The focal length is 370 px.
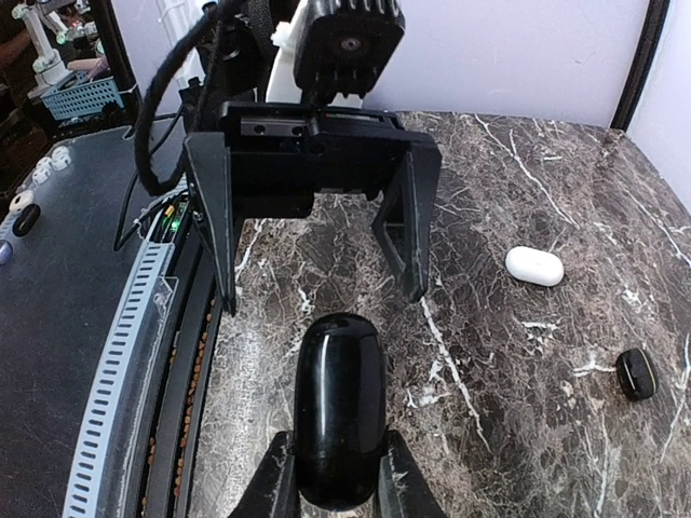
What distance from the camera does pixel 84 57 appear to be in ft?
2.84

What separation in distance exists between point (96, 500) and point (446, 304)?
0.38m

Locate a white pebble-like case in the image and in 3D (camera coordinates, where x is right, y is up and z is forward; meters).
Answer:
(534, 266), at (0.208, -0.006, 0.347)

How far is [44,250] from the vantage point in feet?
1.40

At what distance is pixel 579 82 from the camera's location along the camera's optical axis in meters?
0.57

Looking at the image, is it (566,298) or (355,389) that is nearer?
(355,389)

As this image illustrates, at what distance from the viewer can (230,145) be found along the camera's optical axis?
6.93 inches

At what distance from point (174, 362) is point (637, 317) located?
0.49 meters

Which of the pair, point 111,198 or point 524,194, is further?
point 111,198

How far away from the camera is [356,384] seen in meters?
0.08

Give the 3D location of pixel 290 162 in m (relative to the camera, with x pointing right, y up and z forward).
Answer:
(-0.023, 0.051, 0.187)

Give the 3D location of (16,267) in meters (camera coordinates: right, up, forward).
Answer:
(-0.472, -0.011, 0.408)

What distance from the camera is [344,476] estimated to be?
0.07m

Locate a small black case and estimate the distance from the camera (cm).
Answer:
(636, 373), 25.6 cm

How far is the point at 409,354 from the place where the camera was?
31.8 centimetres

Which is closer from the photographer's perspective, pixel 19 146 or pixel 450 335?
pixel 450 335

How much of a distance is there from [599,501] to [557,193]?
0.39 metres

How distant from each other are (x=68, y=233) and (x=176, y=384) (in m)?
0.32

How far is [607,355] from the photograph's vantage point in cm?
29.4

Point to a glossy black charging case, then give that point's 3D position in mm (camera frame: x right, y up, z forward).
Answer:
(339,416), at (1, -34, 76)
